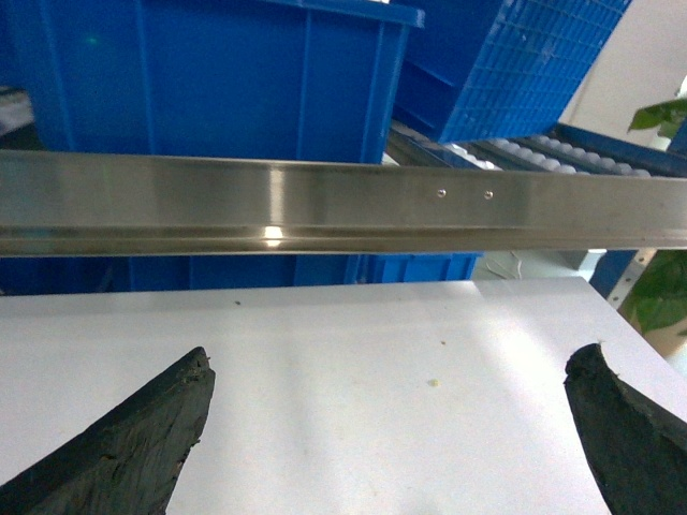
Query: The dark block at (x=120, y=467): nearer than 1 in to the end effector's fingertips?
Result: no
